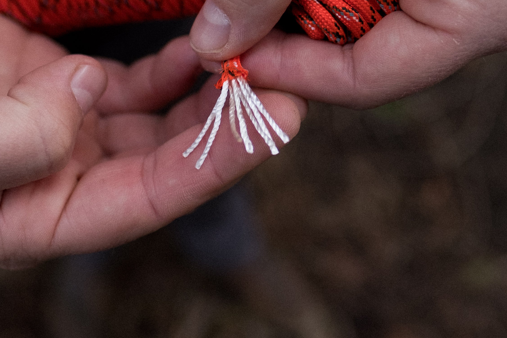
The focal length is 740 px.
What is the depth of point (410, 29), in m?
0.203
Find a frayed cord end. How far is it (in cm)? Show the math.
Location: (237, 111)
Opposite edges: (238, 57), (246, 151)
Size in the image = √((246 - 238)² + (151 - 57)²) = 94 px
Physical size ≈ 2.7 cm
Depth = focal length × physical size / size in the image = 740 × 2.7 / 94 = 21.3 cm
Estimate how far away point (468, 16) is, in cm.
19.4
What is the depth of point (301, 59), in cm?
21.7
